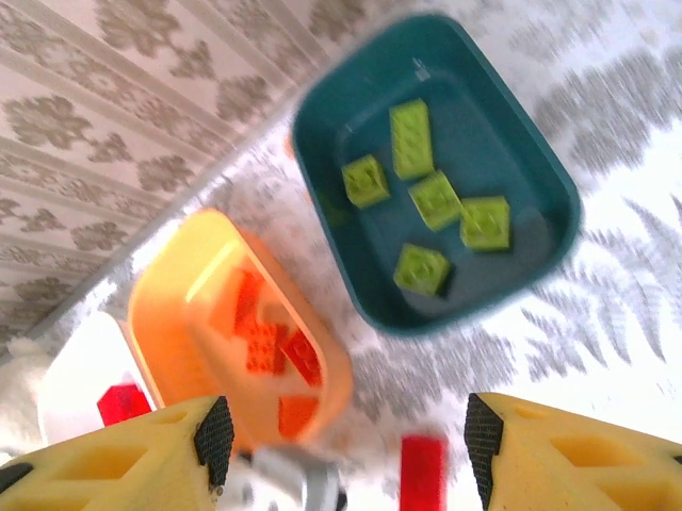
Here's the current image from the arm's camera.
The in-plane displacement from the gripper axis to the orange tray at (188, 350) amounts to 7 inches left and 8 inches down.
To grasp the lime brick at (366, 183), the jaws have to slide right.
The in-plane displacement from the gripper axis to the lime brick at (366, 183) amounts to 1 inch right and 1 inch down.
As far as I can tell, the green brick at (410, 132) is 14 inches from the camera.
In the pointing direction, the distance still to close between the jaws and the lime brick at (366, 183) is 12 inches.
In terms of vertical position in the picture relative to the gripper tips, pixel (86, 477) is further down.
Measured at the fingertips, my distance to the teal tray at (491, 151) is 12 inches.
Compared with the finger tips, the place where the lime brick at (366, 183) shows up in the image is higher.
